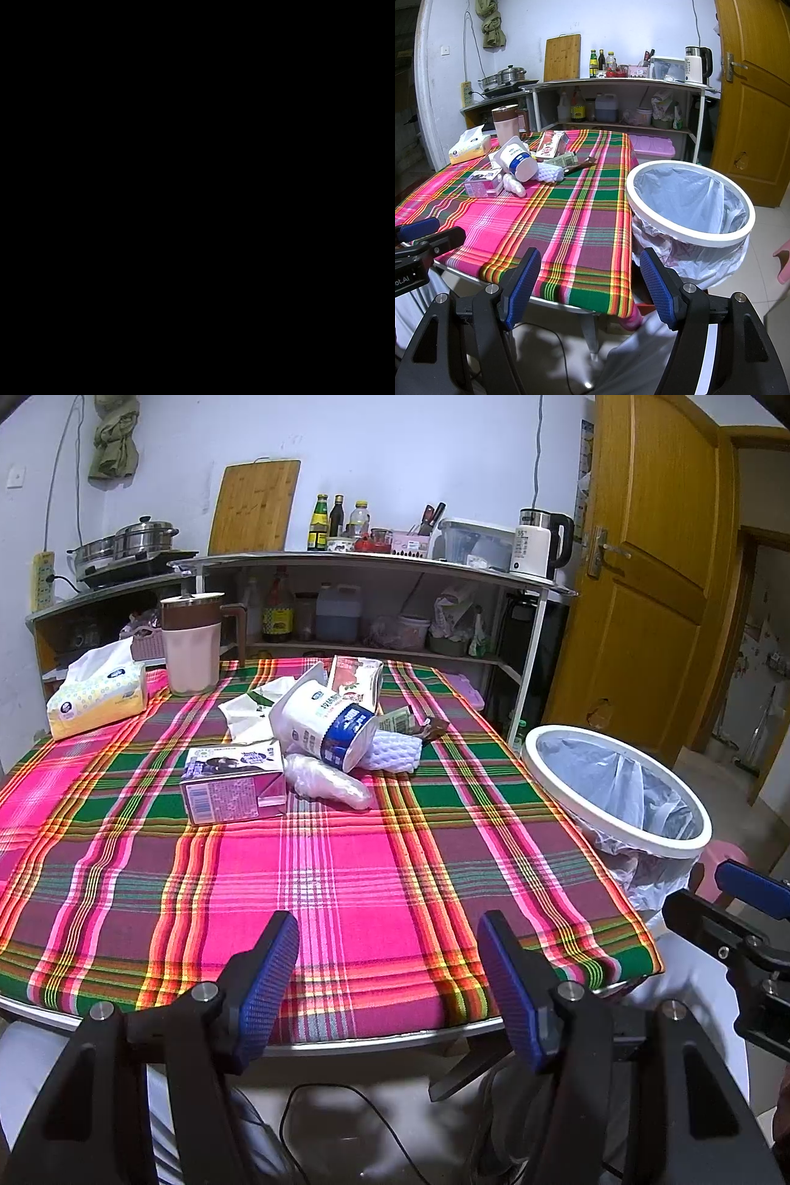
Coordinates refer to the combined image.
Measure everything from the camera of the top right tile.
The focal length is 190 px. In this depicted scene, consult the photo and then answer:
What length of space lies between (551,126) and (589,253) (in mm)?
1280

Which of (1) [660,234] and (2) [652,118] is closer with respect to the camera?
(1) [660,234]

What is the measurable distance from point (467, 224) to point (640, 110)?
49.32 inches

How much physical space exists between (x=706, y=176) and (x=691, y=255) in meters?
0.22

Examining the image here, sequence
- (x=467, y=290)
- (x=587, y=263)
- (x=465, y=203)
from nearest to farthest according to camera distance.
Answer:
(x=587, y=263) → (x=465, y=203) → (x=467, y=290)

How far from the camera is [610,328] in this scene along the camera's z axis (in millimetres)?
516

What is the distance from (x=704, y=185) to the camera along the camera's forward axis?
1.191ft

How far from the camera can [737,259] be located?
0.23 m

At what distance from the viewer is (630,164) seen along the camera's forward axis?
41.7cm

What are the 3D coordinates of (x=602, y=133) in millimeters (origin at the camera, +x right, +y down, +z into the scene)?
(32, -212, 595)

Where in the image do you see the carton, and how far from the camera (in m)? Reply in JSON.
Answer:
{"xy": [484, 183], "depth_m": 0.293}

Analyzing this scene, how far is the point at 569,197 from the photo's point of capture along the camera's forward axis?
0.30 m

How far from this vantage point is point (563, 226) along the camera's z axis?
0.24 metres

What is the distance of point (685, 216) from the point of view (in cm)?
38.8

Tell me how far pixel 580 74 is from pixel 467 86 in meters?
0.97

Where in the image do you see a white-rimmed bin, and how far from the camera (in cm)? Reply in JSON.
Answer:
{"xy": [690, 201], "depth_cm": 38.2}

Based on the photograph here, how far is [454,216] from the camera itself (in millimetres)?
263

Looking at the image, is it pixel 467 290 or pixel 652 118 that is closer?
pixel 467 290

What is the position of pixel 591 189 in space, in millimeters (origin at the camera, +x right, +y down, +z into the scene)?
(-1, -13, 315)

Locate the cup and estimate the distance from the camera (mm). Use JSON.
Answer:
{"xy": [518, 160], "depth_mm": 291}
